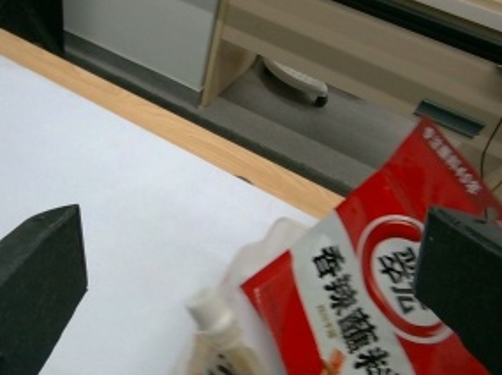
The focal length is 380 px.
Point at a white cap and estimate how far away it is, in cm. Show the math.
Pixel: (210, 310)
Edges: (196, 294), (224, 332)
Size in pixels = sqrt((224 - 196)**2 + (332 - 294)**2) = 47 px
True size ~ 2.2 cm
Depth = focal length * true size / size in pixels = 380 * 2.2 / 47 = 17.8 cm
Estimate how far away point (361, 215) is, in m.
0.280
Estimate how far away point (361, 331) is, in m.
0.263
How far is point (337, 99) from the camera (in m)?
2.018
